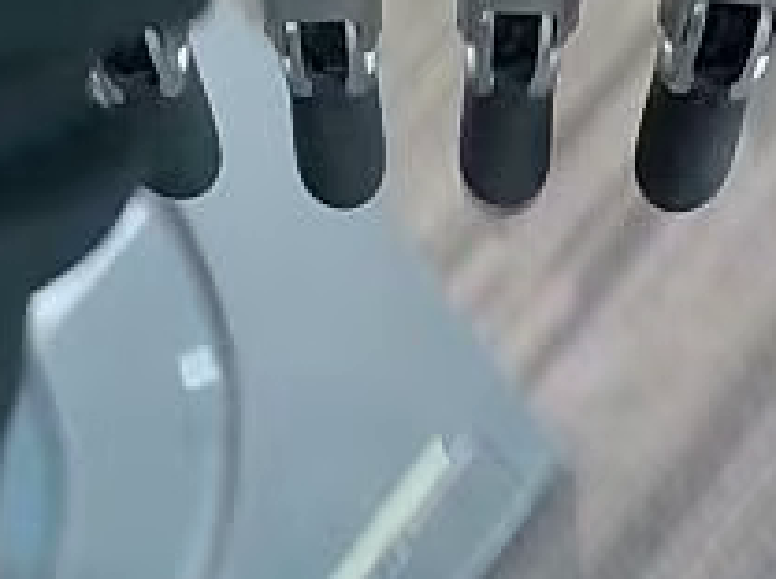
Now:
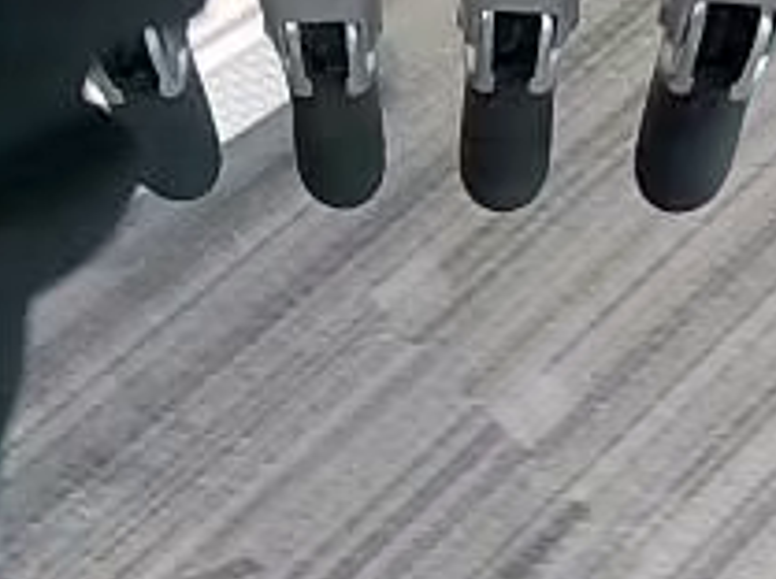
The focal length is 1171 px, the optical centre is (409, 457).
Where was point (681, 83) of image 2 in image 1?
on the gripper
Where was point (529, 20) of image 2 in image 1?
on the gripper
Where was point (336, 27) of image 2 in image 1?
on the gripper
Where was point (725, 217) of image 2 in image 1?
out of view
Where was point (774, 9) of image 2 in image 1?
on the gripper
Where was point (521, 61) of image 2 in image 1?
on the gripper
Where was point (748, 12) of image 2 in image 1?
on the gripper
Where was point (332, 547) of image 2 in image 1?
out of view
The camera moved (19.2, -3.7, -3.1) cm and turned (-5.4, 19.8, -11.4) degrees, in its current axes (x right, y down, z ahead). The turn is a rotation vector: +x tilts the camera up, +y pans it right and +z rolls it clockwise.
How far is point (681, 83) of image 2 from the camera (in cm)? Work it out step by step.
In image 1: it moves with the camera, so can't triangulate
Depth by eye: about 16.0 cm
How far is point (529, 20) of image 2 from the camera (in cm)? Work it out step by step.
In image 1: it moves with the camera, so can't triangulate
Depth by eye: about 16.5 cm
